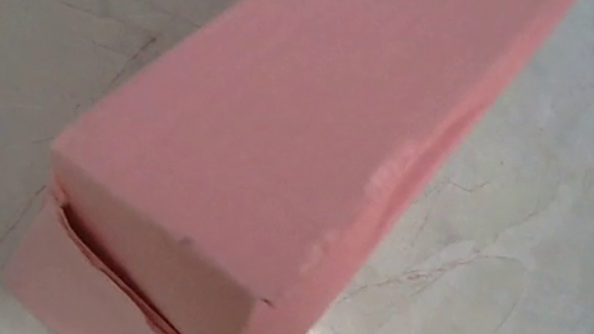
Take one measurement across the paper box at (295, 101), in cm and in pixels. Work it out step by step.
True size ≈ 4.4 cm
Edges: (204, 28), (413, 196)
Size in pixels = sqrt((413 - 204)^2 + (196 - 28)^2) = 268 px
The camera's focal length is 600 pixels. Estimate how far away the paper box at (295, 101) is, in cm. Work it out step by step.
Distance from the camera = focal length * true size / size in pixels = 600 * 4.4 / 268 = 9.9 cm
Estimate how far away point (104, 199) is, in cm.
8.4
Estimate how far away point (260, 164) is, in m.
0.09
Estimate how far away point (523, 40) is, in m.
0.11
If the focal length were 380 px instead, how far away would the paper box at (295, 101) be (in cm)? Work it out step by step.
Distance from the camera = focal length * true size / size in pixels = 380 * 4.4 / 268 = 6.2 cm
